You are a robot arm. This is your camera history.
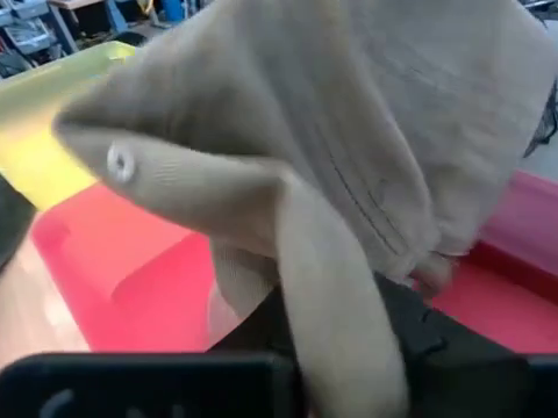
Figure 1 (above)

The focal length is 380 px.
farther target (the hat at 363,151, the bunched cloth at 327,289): the hat
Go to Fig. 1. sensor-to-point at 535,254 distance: 19.2 cm
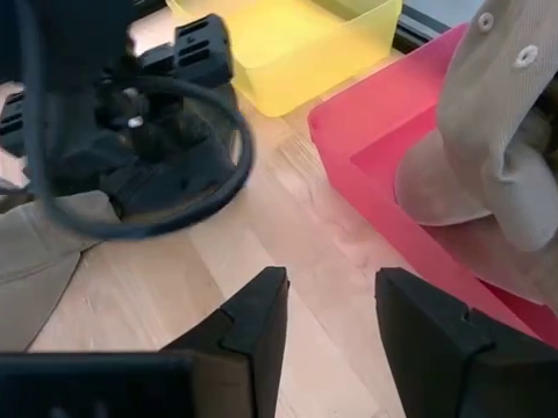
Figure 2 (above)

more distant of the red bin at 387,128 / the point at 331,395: the red bin at 387,128
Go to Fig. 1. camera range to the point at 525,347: 17.7 cm
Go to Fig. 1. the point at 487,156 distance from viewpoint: 14.8 cm
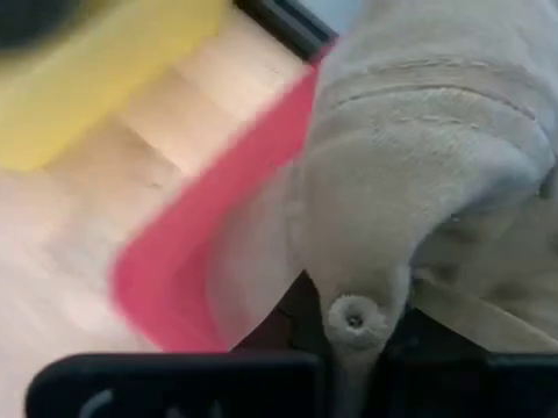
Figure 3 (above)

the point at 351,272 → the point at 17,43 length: 23.8 cm
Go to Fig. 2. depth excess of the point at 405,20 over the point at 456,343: 35.7 cm
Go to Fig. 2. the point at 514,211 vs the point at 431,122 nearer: the point at 514,211
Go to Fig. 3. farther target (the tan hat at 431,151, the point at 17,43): the point at 17,43
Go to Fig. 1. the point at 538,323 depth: 18.2 cm
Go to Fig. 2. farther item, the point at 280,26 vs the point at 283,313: the point at 280,26
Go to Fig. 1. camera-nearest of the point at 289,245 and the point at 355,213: the point at 289,245
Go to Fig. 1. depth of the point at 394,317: 7.1 cm
